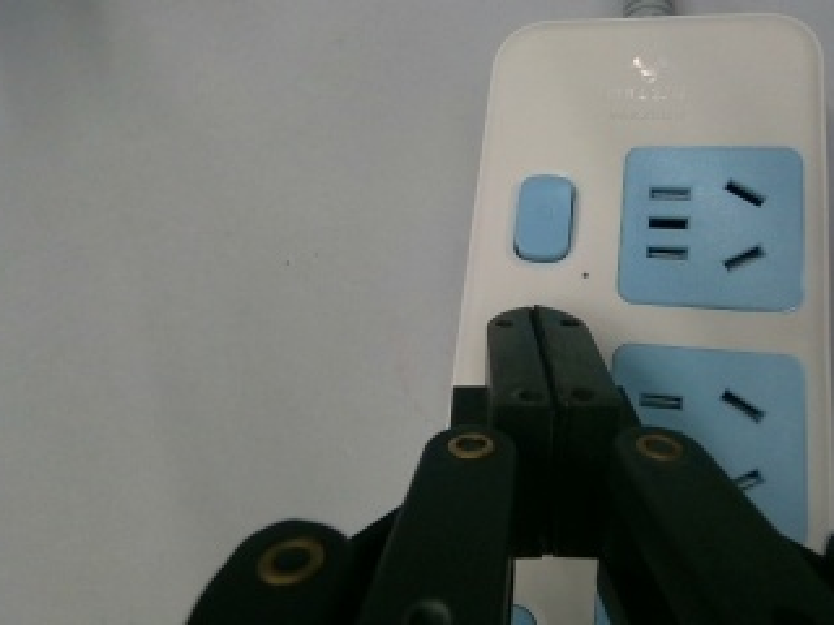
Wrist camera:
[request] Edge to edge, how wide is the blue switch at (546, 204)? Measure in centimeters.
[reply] My estimate is 1.1 centimeters.
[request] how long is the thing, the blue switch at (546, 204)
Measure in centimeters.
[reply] 1.9 centimeters, roughly.
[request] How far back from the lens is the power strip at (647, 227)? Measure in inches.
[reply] About 4.5 inches.
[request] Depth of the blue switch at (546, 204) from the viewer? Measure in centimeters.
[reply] I'd estimate 11.8 centimeters.
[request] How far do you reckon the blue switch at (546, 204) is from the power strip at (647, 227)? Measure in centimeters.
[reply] My estimate is 2.1 centimeters.
